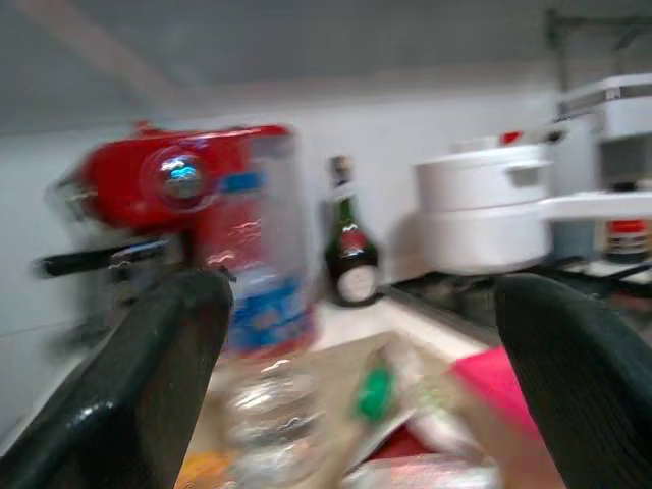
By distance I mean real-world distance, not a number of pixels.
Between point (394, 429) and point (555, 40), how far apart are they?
99.2cm

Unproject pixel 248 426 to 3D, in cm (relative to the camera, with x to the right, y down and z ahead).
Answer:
(-5.6, 12.5, 28.2)

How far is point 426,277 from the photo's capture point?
0.703 meters

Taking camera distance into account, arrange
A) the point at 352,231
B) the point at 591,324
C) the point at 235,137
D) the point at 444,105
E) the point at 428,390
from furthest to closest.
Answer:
the point at 444,105 → the point at 352,231 → the point at 235,137 → the point at 428,390 → the point at 591,324

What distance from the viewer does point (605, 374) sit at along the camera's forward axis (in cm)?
6.2

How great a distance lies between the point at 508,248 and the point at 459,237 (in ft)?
0.214

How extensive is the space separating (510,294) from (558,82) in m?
1.005

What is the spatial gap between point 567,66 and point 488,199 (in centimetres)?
58.0

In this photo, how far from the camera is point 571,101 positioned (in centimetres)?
87.5

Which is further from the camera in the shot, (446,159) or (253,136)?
(446,159)

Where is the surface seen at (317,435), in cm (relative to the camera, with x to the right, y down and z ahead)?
(-1.0, 14.6, 31.5)

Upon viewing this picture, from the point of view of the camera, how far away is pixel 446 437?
18.2 centimetres

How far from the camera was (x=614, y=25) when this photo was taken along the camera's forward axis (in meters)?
0.942

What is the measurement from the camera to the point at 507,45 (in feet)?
2.816

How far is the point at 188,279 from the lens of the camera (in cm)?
8.4

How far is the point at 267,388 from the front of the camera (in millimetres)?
282

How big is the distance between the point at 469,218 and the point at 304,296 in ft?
0.813

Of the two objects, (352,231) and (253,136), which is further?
(352,231)

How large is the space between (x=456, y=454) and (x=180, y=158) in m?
0.387

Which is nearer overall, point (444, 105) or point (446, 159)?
point (446, 159)

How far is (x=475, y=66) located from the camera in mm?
842

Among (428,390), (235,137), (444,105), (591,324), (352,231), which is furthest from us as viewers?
(444,105)

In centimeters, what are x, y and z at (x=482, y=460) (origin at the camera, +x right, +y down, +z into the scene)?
(6.8, 9.7, 18.4)
